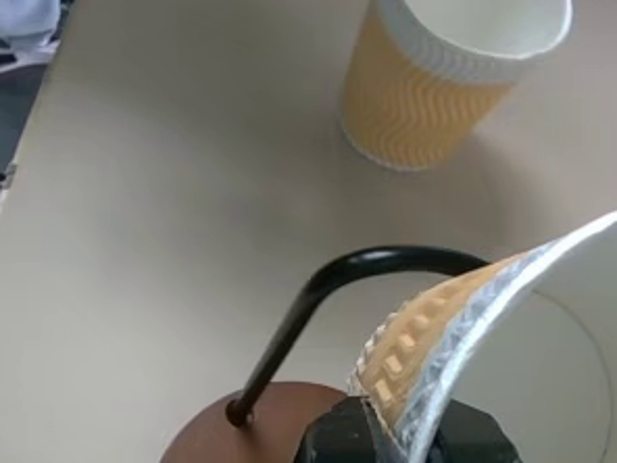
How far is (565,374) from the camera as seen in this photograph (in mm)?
152

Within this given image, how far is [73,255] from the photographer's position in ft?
0.994

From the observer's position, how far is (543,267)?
0.283 ft

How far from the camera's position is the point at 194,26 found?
374mm

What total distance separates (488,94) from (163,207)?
5.20 inches

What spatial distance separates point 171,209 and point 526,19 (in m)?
0.155

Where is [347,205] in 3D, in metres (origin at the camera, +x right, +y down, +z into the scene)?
(0.016, -0.010, 0.351)

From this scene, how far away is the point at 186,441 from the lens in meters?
0.278

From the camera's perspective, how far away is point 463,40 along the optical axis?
344mm

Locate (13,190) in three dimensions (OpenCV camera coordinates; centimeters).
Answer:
(-11.0, -1.5, 30.8)

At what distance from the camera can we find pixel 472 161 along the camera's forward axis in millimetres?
383

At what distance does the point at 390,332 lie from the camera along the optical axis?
0.101 meters

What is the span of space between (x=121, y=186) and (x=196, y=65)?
7.1cm

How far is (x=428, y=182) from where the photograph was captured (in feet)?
1.215

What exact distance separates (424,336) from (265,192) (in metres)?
0.255

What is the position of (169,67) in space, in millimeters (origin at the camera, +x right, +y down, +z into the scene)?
(-59, -69, 358)

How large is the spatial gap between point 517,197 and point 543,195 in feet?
0.045
